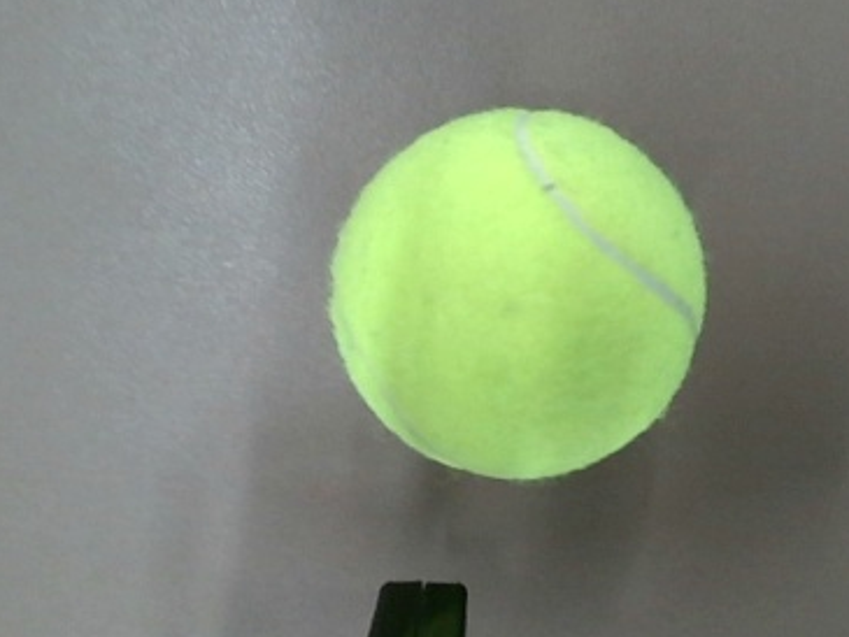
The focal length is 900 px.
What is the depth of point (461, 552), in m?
0.189
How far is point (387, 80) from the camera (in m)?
0.179
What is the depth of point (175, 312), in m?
0.180
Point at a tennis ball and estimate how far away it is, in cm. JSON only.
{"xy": [519, 284], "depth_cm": 13.2}
